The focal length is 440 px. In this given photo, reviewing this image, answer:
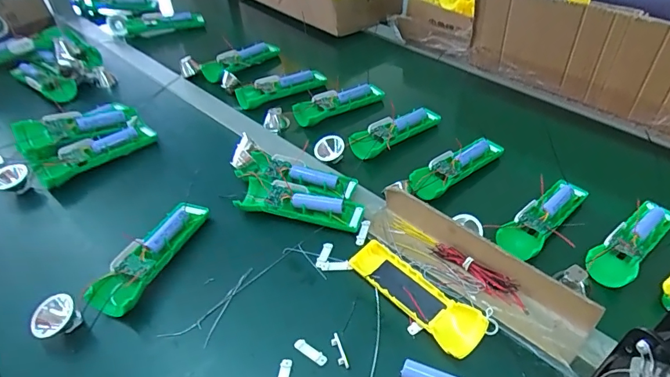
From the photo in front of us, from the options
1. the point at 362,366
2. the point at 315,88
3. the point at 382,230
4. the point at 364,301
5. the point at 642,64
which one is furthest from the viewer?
the point at 315,88

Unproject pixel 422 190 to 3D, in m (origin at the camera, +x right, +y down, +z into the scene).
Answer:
(0.124, 0.003, 0.608)

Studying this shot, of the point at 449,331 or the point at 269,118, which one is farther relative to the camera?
the point at 269,118

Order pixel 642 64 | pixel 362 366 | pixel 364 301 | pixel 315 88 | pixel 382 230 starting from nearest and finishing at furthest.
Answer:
1. pixel 362 366
2. pixel 364 301
3. pixel 382 230
4. pixel 642 64
5. pixel 315 88

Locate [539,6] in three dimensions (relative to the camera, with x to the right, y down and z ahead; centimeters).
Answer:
(35.4, -31.4, 75.8)

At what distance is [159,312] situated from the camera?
1.664 feet

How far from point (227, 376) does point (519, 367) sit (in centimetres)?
28.8

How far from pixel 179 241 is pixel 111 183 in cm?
21.9

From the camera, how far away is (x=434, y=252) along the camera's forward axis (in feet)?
1.686

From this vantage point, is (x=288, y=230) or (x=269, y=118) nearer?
(x=288, y=230)

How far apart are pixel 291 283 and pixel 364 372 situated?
0.471 ft

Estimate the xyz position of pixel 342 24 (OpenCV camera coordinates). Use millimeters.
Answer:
(22, -396, 1108)

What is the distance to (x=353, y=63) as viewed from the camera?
111.0cm

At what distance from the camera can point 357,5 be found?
105.0 centimetres

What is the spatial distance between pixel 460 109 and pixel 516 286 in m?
0.599

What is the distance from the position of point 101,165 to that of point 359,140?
396 millimetres

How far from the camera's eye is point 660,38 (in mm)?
640

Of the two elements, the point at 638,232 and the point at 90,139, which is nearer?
the point at 638,232

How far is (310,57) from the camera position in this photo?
3.676 ft

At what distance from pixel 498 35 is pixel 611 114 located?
0.827 ft

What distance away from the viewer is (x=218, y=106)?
84.3cm

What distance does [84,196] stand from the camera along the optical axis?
2.230 ft

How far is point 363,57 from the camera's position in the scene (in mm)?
1091
